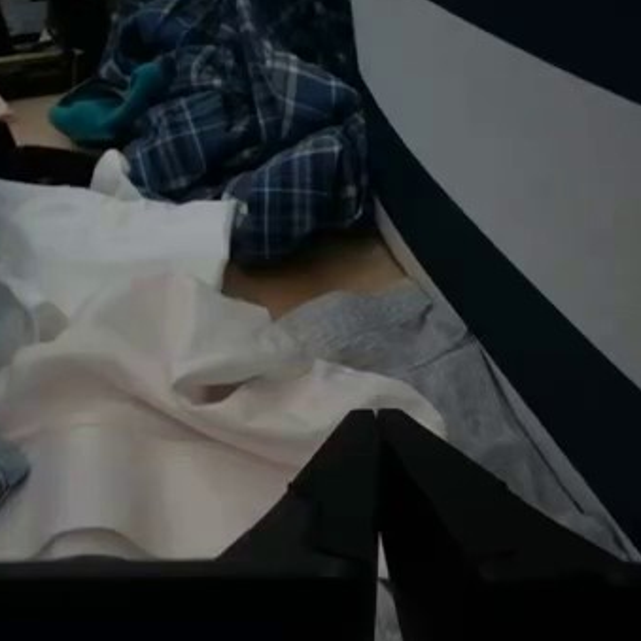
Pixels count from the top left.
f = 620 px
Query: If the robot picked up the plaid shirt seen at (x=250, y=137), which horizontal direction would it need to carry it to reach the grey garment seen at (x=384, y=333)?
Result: right
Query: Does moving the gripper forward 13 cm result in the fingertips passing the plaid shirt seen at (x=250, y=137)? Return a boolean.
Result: false
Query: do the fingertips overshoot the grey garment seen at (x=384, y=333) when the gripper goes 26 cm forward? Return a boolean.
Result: true
